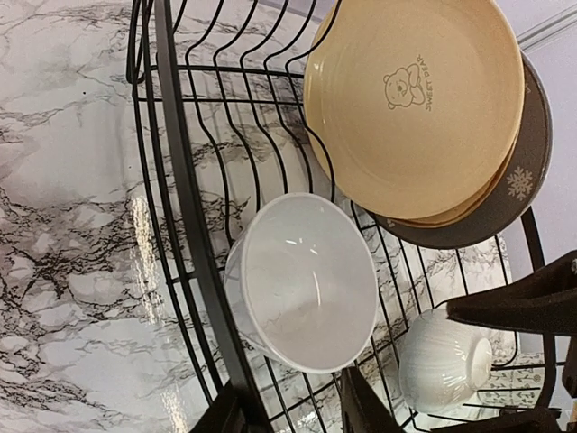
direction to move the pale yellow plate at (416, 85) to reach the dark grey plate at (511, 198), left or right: right
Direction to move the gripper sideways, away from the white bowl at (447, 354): left.
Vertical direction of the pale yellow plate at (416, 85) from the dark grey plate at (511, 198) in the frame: up
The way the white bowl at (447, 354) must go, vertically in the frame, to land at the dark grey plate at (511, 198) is up.
